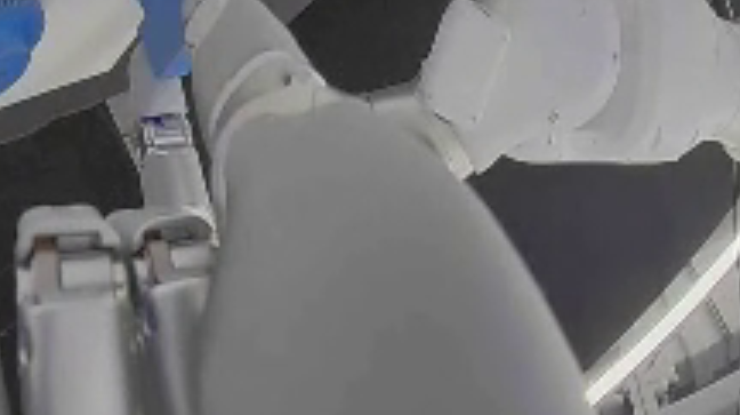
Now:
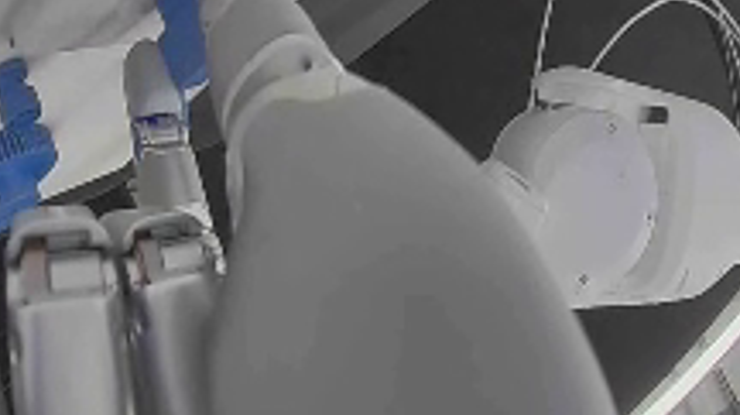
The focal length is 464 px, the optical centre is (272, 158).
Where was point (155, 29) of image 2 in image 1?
out of view
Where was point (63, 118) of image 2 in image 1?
out of view
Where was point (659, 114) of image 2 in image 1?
out of view
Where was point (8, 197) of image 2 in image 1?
out of view
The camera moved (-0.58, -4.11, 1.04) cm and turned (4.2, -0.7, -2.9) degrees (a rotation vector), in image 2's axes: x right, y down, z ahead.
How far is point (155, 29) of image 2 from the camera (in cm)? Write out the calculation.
In image 1: out of view, so can't triangulate
Estimated depth ≈ 16.3 cm
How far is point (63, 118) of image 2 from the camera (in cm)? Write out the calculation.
In image 1: out of view, so can't triangulate
Estimated depth ≈ 19.7 cm
